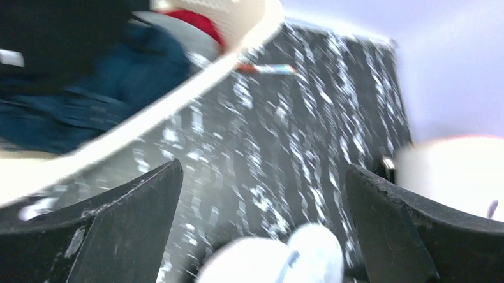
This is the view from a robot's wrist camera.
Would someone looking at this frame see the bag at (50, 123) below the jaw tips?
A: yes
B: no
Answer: B
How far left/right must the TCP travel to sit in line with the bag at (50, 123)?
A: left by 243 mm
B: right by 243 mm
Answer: A
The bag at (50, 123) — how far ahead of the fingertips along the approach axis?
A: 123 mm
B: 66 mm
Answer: A
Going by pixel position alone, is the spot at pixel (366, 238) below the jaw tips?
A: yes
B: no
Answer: A
